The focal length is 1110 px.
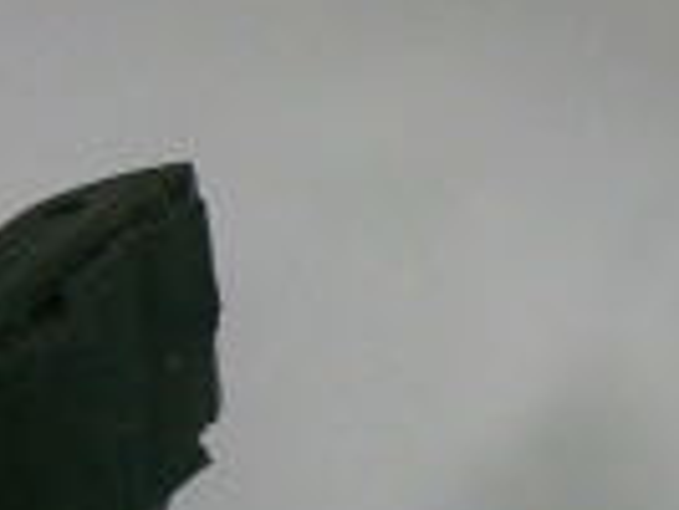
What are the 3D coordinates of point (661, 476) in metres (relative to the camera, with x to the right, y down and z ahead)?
(0.055, 0.039, 0.188)

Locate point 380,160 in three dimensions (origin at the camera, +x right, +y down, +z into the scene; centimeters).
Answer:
(0.8, -1.8, 21.7)

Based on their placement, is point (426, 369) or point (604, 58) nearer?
point (426, 369)

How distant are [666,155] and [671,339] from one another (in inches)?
2.03

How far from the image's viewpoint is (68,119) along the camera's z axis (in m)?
0.203

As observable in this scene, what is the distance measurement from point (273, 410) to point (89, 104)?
66 mm

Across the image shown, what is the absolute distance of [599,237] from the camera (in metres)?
0.220

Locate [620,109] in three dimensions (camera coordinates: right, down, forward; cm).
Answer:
(6.4, -3.3, 24.6)

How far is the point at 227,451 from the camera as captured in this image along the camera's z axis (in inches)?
6.83

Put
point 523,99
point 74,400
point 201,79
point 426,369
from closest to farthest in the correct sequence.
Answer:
1. point 74,400
2. point 426,369
3. point 201,79
4. point 523,99

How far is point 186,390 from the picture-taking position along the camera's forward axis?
9.5 centimetres

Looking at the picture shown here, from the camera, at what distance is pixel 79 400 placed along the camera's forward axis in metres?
0.080

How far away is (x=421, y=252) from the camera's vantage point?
0.205 meters

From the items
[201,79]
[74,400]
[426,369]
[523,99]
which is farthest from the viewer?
[523,99]

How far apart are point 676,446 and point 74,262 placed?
13.9 cm

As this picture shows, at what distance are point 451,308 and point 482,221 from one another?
2.3cm

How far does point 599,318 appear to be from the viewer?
20.7 centimetres

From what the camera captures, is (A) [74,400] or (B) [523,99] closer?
(A) [74,400]

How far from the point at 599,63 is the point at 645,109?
16 millimetres

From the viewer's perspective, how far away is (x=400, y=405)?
0.608ft

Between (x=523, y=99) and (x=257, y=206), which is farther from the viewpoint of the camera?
(x=523, y=99)

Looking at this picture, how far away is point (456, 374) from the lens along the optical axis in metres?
0.191
